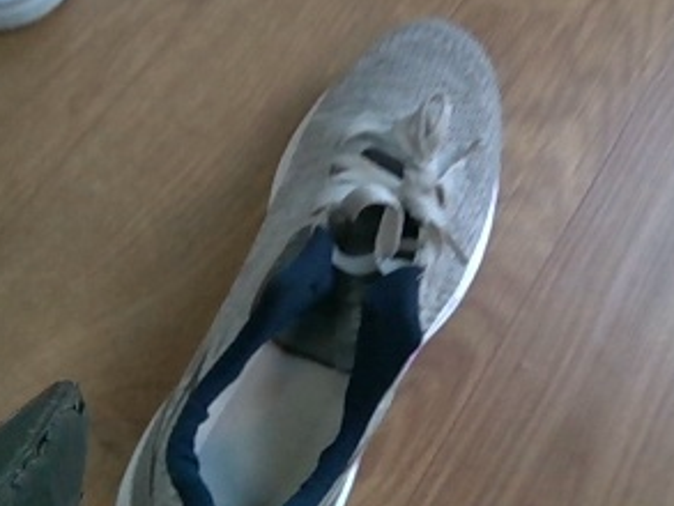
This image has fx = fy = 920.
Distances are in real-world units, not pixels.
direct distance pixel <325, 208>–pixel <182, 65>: 16.2 centimeters
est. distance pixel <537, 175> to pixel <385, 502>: 17.1 centimeters
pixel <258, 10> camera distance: 46.0 centimeters
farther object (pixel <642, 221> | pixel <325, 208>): pixel <642, 221>
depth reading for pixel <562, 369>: 41.6 centimeters
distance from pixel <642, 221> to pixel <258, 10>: 21.9 centimeters
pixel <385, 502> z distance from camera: 39.2 centimeters
